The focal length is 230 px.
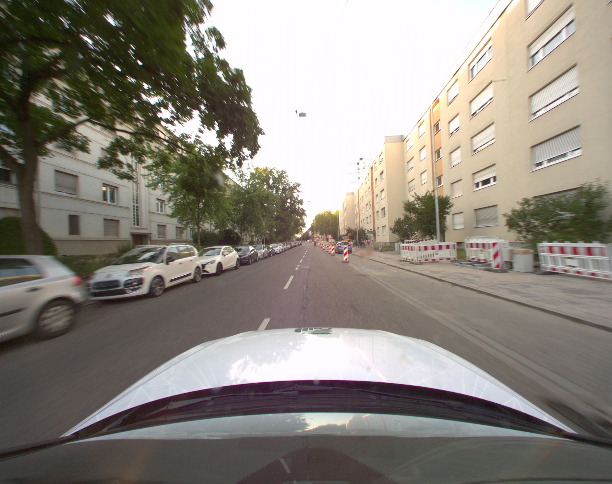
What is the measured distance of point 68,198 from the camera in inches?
660

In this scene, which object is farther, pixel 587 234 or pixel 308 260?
pixel 308 260

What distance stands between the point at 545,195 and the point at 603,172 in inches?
107

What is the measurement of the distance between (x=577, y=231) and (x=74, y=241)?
29.3 meters

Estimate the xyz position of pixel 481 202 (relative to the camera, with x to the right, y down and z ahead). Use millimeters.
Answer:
(12608, -2787, 16885)

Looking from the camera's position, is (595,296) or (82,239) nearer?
(595,296)

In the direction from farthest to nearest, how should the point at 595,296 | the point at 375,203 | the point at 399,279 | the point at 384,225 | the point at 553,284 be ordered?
the point at 375,203
the point at 384,225
the point at 399,279
the point at 553,284
the point at 595,296

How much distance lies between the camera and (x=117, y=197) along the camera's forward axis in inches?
836

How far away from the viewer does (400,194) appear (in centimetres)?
3254

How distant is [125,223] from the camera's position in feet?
71.8

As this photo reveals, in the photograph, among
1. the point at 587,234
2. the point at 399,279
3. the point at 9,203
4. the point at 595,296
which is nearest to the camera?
the point at 595,296

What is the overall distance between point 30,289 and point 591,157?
59.6ft

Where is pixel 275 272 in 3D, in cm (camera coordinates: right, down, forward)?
(-176, 160, 1162)

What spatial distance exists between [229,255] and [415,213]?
1443 centimetres

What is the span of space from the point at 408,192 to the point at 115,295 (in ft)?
107

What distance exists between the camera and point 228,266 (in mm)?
12554

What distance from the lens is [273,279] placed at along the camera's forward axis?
9.41 meters

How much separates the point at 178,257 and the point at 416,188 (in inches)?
1109

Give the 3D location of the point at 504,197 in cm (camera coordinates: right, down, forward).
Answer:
(1245, -272, 1469)

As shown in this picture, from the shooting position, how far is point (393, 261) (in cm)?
1498

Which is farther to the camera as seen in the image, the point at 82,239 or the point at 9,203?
the point at 82,239

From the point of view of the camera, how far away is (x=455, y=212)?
20376 millimetres

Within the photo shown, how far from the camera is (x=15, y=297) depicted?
11.3 ft
